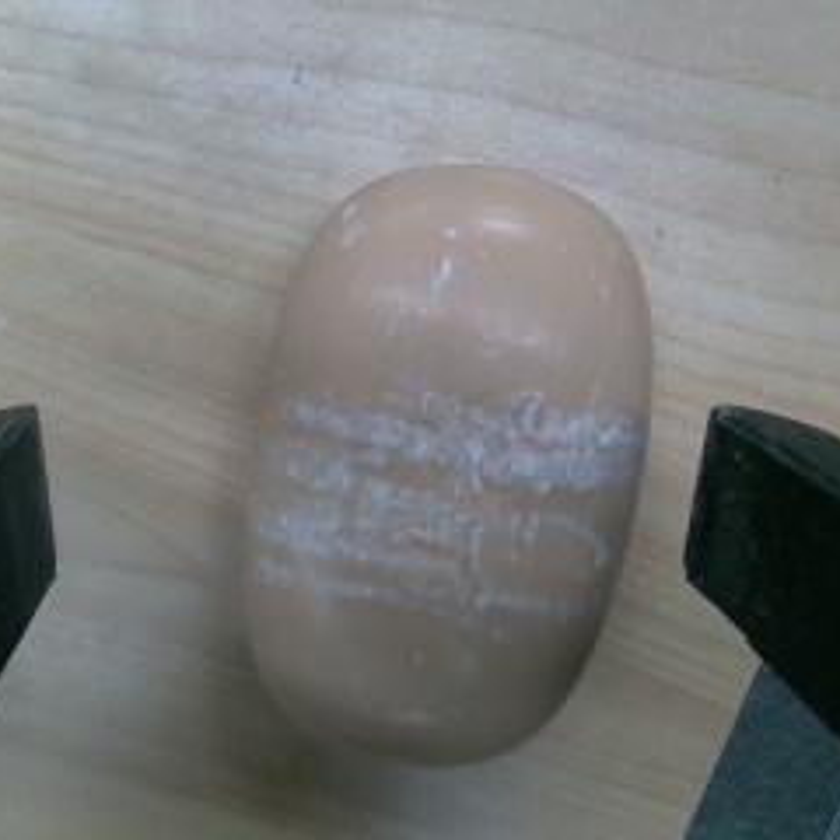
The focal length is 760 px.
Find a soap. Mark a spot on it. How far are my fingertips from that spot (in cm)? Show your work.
Where the fingertips would meet: at (387, 463), depth ≈ 11.2 cm
Soap: at (446, 477), depth ≈ 10.4 cm
Forward = object depth - fingertip depth = 10.4 - 11.2 = -0.8 cm
Right of the fingertips ≈ 0.7 cm
Down from the fingertips ≈ 0.1 cm
Total distance = √(forward² + right² + down²) = √((-0.8)² + 0.7² + 0.1²) = 1.1 cm
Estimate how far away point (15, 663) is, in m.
0.14
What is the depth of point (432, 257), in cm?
10.3
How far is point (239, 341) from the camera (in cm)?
12.8
